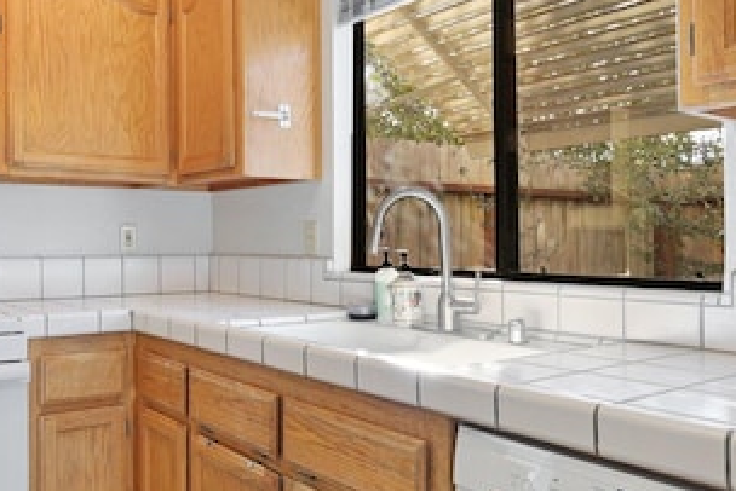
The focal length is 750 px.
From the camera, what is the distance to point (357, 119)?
2520 mm

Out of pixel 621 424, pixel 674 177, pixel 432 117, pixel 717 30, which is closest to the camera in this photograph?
pixel 621 424

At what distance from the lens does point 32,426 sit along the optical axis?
200 centimetres

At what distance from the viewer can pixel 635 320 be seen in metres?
1.61

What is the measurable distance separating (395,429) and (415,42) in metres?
1.42

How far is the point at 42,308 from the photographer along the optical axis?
89.8 inches

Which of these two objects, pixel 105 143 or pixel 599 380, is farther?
pixel 105 143

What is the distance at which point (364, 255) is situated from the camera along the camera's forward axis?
8.12 ft

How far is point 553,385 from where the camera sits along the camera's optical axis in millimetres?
1113

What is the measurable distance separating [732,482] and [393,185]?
5.48 feet

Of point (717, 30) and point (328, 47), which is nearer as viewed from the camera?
point (717, 30)

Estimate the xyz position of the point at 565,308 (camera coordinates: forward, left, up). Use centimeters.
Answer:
(174, -43, -14)

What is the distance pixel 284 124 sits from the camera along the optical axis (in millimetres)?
2401

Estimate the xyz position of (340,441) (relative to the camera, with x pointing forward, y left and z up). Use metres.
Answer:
(1.41, 0.06, -0.37)

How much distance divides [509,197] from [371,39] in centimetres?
81

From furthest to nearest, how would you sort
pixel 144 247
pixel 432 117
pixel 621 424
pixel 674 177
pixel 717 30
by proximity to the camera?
pixel 144 247 > pixel 432 117 > pixel 674 177 > pixel 717 30 > pixel 621 424

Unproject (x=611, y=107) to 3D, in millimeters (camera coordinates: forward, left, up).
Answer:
(1859, -569, 329)

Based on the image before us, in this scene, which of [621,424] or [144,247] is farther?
[144,247]

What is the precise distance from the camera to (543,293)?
5.87 feet

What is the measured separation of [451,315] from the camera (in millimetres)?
1917

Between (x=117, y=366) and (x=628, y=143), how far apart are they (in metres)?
1.51

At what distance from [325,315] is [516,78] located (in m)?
0.84

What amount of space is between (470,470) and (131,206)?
204cm
